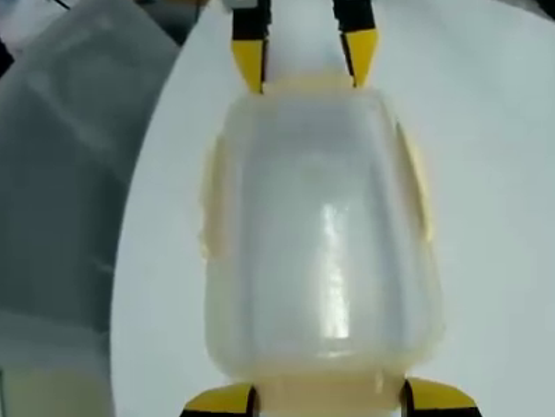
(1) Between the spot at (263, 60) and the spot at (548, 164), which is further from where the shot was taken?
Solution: spot at (548, 164)
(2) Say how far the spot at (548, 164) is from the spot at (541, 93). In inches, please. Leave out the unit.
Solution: 6.2
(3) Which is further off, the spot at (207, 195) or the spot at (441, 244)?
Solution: spot at (207, 195)
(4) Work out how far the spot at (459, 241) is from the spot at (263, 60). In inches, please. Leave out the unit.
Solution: 7.7
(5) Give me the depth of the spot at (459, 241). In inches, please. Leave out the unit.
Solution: 7.8
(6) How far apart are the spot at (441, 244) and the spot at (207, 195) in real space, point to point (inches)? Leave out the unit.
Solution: 7.5
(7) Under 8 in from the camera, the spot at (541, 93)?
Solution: No.
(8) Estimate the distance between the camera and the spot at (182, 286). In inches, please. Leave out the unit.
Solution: 8.5
